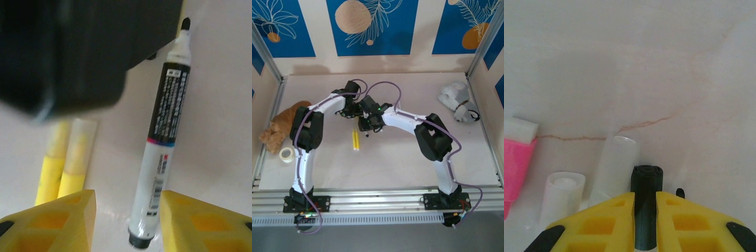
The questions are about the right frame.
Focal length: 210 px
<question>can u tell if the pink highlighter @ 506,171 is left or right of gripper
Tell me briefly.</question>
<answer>Easy: left.</answer>
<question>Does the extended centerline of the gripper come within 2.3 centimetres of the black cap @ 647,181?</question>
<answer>yep</answer>
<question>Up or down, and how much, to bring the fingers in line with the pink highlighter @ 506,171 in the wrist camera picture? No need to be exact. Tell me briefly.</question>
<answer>That's 2 centimetres up, gripper frame.</answer>
